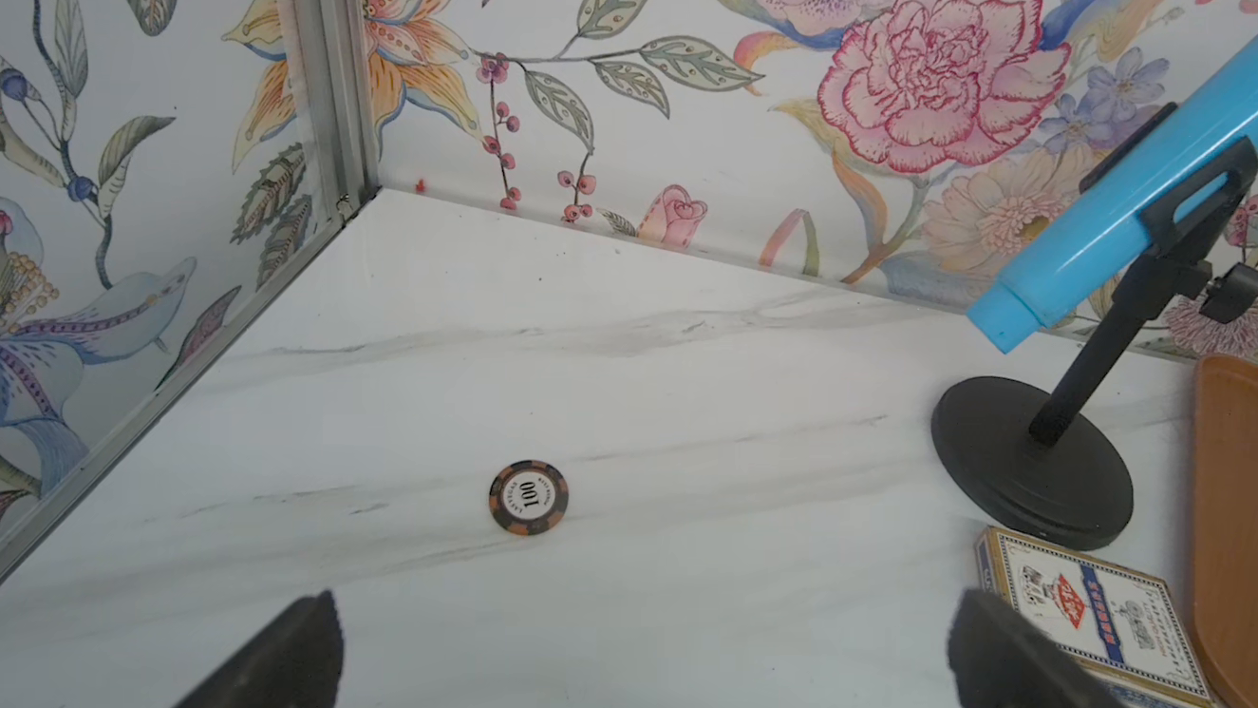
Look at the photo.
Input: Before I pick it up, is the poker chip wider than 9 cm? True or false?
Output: false
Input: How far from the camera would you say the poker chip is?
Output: 32.5 cm
